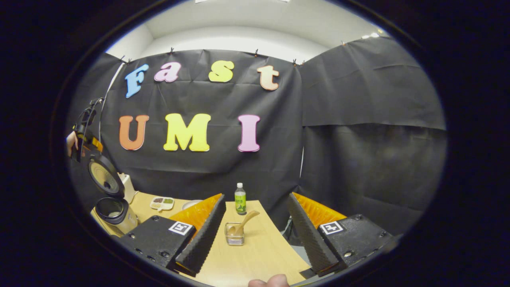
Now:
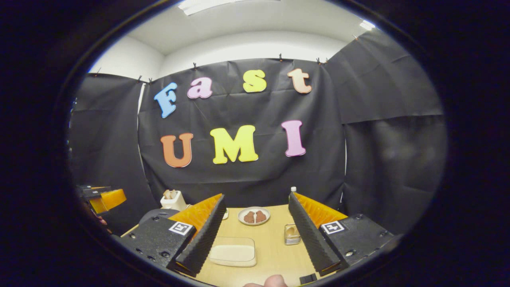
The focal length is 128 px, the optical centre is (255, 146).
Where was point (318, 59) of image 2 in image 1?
[294, 61]
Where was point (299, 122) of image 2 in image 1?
[256, 118]
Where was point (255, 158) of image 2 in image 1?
[206, 148]
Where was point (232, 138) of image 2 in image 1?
[186, 125]
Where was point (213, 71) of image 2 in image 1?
[185, 57]
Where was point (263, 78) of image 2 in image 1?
[231, 69]
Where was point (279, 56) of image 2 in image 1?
[256, 51]
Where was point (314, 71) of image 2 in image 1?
[285, 71]
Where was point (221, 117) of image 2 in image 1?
[179, 102]
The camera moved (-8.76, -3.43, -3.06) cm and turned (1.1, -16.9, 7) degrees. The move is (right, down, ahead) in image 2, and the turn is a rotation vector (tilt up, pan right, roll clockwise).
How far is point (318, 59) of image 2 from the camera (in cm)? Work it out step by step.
In image 1: (294, 61)
Lens distortion: too large to triangulate
Depth by eye ≈ 100.0 cm
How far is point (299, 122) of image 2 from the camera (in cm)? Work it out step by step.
In image 1: (256, 118)
Lens distortion: small
Without the rotation = (256, 118) rotated by (-1.1, 16.9, -7) degrees = (291, 117)
Disparity in x = 291 - 299 = -8 px, too small to triangulate
Depth by eye ≈ 96.9 cm
